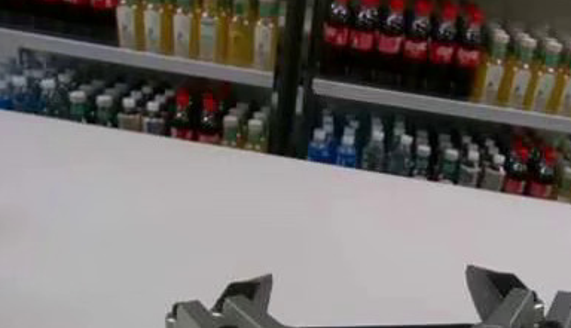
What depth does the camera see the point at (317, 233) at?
approximately 49.2 centimeters

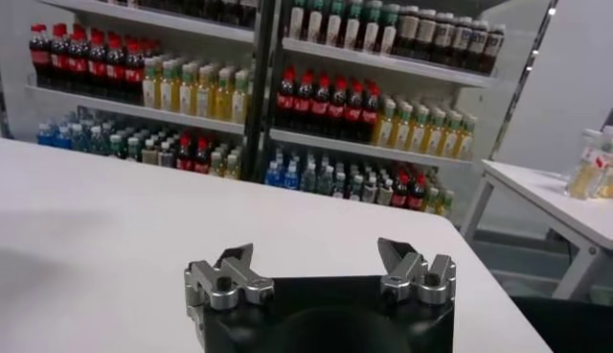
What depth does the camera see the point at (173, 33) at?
approximately 143.3 centimeters

